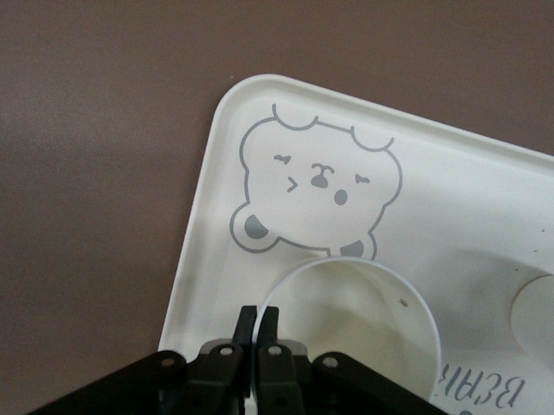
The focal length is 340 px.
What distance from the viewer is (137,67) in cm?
19.5

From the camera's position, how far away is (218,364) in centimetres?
11.2

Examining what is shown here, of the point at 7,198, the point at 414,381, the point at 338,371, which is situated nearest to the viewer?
the point at 338,371

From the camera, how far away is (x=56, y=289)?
19.7cm

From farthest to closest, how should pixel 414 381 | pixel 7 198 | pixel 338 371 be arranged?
1. pixel 7 198
2. pixel 414 381
3. pixel 338 371

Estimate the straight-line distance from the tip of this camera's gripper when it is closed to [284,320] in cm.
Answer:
4.4

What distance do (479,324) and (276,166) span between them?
172 millimetres

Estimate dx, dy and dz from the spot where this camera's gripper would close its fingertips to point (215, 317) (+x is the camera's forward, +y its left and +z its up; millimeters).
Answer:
(39, 29, -3)

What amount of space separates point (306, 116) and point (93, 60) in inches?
5.06

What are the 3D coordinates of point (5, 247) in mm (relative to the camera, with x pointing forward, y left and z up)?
(194, 159, -21)

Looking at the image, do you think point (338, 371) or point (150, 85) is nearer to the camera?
point (338, 371)

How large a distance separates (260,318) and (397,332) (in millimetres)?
77

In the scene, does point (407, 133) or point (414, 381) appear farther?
point (407, 133)

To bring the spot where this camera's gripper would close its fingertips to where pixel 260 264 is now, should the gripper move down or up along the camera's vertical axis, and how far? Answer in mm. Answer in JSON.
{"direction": "up", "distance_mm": 30}

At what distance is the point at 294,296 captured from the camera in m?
0.21

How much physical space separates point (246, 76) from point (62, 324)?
0.18 metres

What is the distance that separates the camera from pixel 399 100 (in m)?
0.21

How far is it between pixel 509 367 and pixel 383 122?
188 millimetres

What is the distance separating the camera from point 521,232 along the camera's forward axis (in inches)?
8.73

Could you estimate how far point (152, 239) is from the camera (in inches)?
7.93

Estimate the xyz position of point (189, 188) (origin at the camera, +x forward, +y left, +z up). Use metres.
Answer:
(0.202, 0.055, 0.014)

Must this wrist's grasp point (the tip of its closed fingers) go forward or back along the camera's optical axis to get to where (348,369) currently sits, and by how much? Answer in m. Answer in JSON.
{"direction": "back", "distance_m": 0.056}

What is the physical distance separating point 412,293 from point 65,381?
0.678 feet

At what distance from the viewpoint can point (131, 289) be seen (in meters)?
0.20

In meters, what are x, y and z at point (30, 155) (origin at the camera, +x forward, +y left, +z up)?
(0.192, 0.144, 0.032)

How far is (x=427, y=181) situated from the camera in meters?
0.21

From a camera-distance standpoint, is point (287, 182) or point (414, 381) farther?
point (287, 182)
